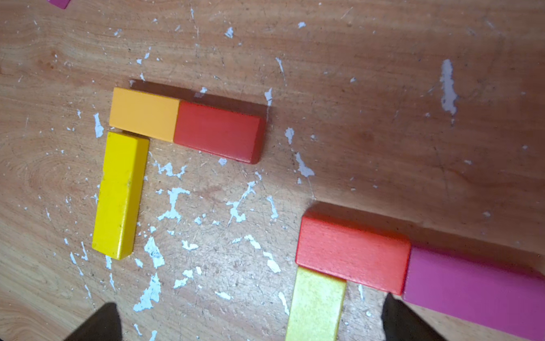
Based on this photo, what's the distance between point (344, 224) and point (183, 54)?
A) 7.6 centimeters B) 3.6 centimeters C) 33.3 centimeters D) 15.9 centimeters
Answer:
D)
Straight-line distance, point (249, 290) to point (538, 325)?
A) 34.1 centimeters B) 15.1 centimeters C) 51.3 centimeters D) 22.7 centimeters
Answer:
B)
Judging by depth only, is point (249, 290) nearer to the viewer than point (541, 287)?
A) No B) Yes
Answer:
A)
